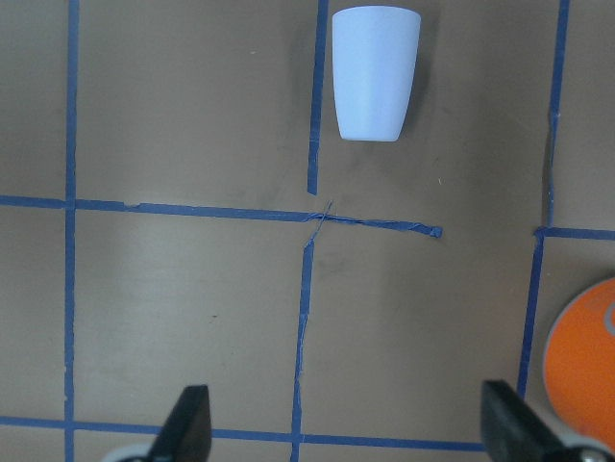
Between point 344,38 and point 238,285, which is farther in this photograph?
point 238,285

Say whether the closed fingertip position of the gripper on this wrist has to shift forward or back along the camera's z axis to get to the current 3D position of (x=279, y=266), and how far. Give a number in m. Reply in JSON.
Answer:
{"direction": "forward", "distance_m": 0.299}

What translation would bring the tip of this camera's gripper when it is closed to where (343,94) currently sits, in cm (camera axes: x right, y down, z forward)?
(1.5, -17.6, 22.7)

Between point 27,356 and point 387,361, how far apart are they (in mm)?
381

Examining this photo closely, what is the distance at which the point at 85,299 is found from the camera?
18.13 inches

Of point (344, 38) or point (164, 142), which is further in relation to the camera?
point (164, 142)

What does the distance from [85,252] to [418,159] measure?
0.35m

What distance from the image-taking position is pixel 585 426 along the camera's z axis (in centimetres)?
42.8

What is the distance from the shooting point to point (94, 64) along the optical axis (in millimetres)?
432

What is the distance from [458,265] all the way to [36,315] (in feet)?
1.45

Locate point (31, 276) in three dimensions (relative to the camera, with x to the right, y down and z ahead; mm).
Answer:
(-291, 50, 457)

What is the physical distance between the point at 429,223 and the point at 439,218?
0.01 meters

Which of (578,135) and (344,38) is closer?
(344,38)

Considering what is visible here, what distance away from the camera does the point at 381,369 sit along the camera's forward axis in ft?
1.55

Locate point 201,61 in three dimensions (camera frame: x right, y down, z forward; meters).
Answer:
(-0.110, -0.163, 0.434)

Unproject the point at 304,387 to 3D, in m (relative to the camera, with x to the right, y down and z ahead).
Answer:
(-0.010, 0.170, 0.474)

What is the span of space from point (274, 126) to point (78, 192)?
209mm

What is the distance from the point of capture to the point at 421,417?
0.48 meters

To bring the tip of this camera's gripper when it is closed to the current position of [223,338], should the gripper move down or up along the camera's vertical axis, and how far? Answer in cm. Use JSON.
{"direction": "down", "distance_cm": 5.6}

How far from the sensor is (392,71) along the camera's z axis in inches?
14.66

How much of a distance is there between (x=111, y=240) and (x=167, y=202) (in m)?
0.07

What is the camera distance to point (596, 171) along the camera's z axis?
1.479 feet

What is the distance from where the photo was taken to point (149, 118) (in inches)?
17.31

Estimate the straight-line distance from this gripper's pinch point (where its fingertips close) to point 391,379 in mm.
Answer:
338

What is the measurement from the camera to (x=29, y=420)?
0.47 m
